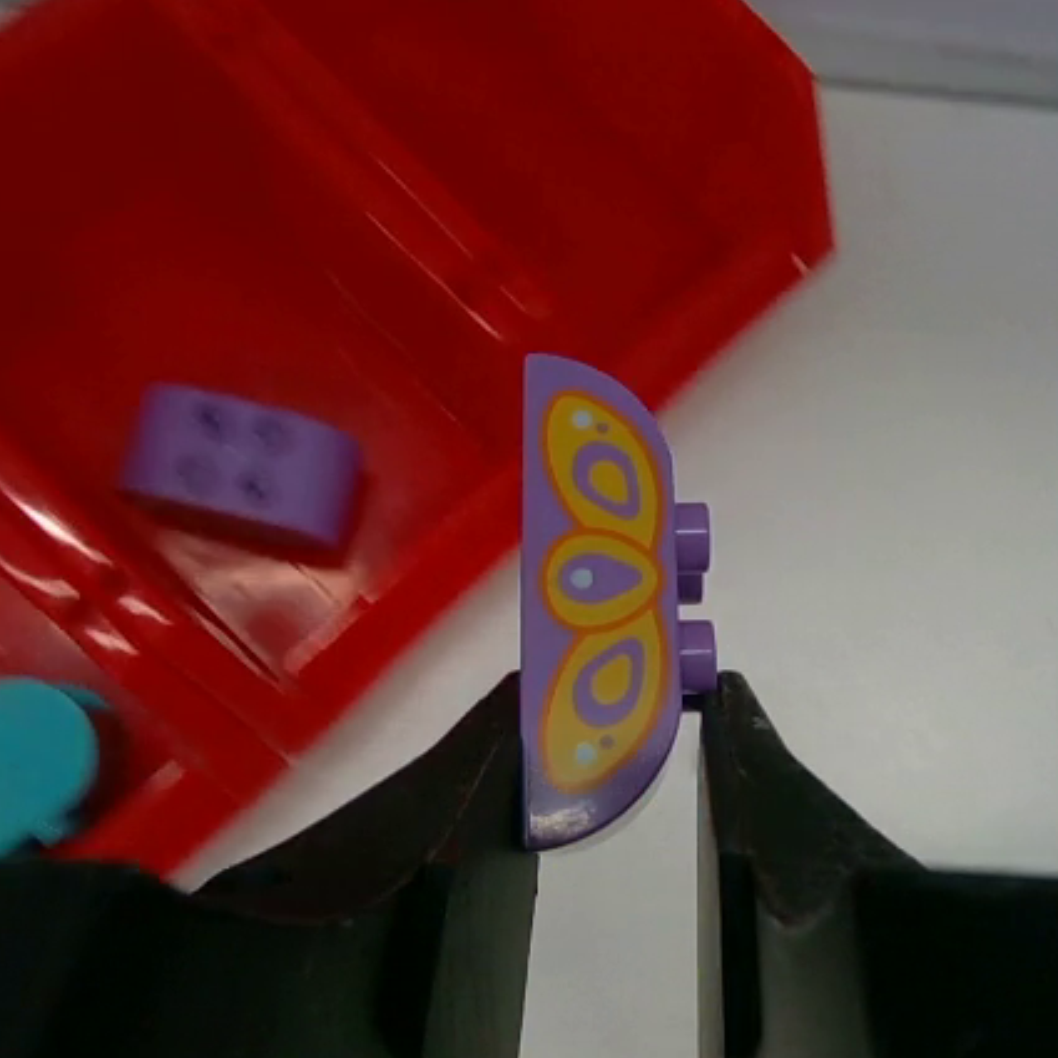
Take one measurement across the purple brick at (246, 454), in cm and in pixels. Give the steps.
Physical span ≈ 3.5 cm
Edges: (229, 523), (259, 404)
Span in pixels = √((259 - 229)² + (523 - 404)²) = 123 px
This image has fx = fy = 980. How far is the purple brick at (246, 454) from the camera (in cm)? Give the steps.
Depth = focal length · physical span / span in pixels = 980 · 3.5 / 123 = 27.9 cm
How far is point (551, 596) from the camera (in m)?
0.118
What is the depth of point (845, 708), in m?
0.339
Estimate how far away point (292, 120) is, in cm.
24.9
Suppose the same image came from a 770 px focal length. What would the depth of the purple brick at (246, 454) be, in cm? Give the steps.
Depth = focal length · physical span / span in pixels = 770 · 3.5 / 123 = 21.9 cm
